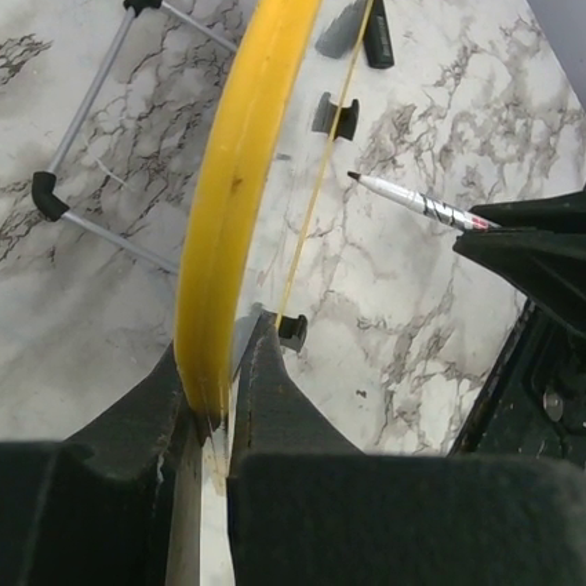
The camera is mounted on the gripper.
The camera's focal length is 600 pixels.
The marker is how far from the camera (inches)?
About 11.9 in.
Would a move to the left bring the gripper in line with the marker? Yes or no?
No.
